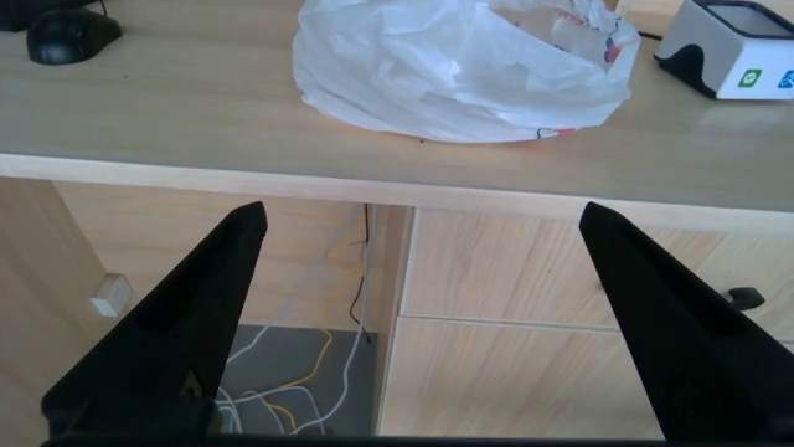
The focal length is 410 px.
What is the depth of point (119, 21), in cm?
44.6
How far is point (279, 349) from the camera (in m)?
1.16
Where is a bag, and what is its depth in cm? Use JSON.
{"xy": [444, 70], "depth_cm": 22.9}
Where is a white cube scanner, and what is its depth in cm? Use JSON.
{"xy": [726, 47], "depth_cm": 38.7}
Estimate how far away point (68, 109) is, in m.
0.31
